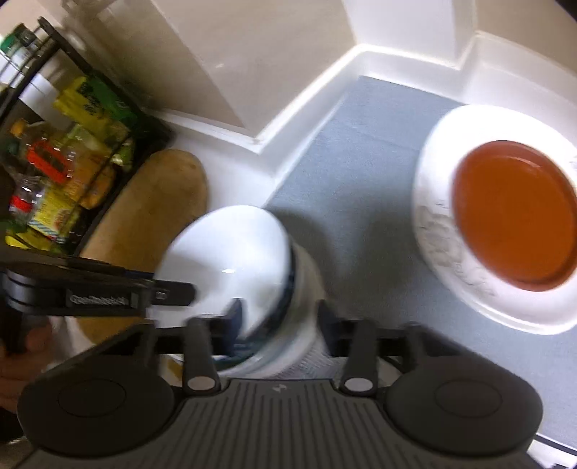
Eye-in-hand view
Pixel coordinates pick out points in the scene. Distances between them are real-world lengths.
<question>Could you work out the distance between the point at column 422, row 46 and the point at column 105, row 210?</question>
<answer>Somewhere around 0.591 m.</answer>
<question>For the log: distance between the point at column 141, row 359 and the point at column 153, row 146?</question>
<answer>Looks like 0.496 m.</answer>
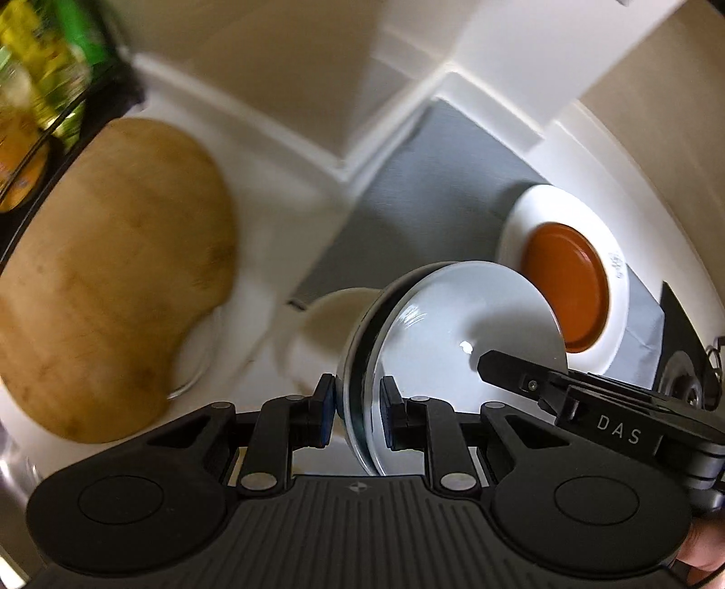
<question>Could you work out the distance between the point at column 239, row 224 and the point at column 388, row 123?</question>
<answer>Somewhere around 0.167 m.</answer>
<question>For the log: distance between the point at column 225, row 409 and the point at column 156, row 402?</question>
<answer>Looks like 0.222 m.</answer>
